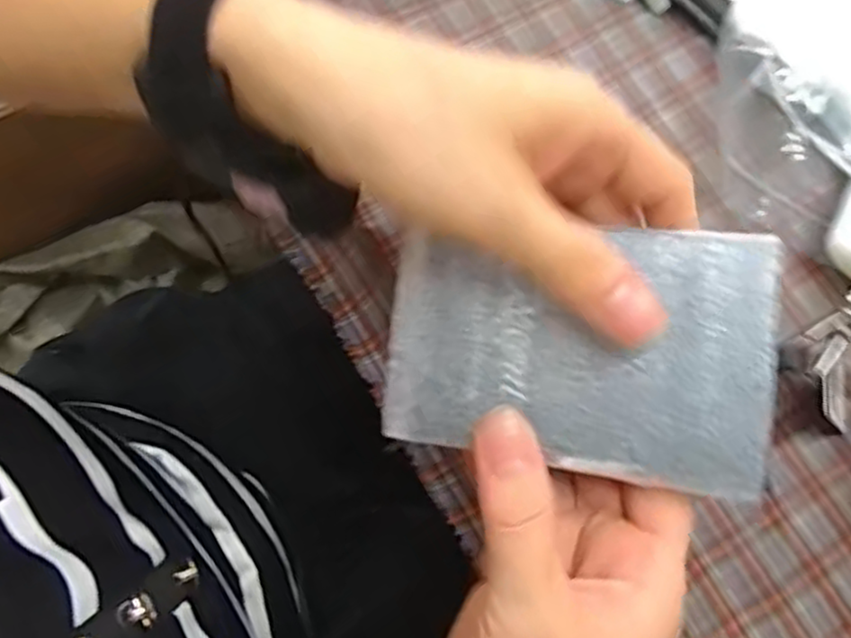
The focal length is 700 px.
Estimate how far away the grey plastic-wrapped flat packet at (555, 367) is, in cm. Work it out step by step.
Edge pixels: (385, 372), (776, 369)
Actual size ≈ 12.4 cm
Apparent size = √((776 − 385)² + (372 − 369)²) = 391 px
Depth = focal length × actual size / apparent size = 700 × 12.4 / 391 = 22.2 cm
